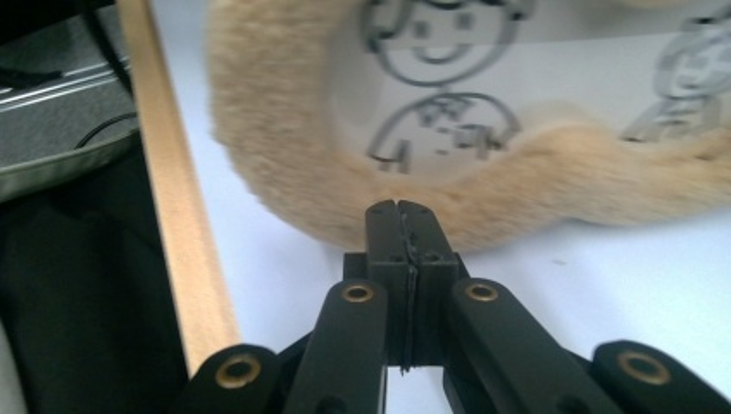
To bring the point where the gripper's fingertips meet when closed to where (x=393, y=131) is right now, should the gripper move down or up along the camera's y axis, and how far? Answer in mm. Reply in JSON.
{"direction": "up", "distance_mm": 30}

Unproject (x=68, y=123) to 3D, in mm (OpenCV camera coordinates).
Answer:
(-819, -230, 1026)

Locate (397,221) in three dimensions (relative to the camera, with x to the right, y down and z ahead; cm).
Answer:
(0.8, 0.4, 9.6)

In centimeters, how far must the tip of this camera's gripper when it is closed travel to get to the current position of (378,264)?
3.5

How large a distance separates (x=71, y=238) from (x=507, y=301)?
224 millimetres

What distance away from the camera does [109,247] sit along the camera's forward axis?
0.196 meters

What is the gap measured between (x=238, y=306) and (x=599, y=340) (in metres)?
0.135

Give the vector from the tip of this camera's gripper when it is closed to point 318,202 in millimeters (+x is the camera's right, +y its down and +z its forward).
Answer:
(-21, -8, -12)

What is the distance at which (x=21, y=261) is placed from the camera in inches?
7.53

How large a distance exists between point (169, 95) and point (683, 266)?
0.247 meters

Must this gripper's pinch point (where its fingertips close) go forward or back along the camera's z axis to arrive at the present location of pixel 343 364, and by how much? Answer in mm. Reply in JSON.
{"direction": "back", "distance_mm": 58}

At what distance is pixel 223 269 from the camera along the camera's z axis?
0.149 metres

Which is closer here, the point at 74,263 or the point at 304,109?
the point at 304,109

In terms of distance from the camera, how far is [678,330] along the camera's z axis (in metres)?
0.139

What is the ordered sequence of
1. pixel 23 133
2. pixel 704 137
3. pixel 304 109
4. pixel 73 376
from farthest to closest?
1. pixel 23 133
2. pixel 73 376
3. pixel 704 137
4. pixel 304 109

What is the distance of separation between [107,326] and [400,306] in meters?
0.164

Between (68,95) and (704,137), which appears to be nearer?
(704,137)

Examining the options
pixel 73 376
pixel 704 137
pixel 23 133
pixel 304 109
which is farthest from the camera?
pixel 23 133

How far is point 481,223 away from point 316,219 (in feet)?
0.189

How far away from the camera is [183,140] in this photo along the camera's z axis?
0.593ft

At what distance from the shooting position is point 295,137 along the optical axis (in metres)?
0.104

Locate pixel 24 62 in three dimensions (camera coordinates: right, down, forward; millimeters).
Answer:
(-1007, -426, 1106)

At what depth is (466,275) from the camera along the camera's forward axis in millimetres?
84

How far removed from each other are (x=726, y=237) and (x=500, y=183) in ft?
0.346

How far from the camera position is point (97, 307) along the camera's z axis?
0.180 m

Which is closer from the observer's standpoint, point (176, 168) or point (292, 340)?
point (292, 340)

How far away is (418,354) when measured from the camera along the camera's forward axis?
82mm
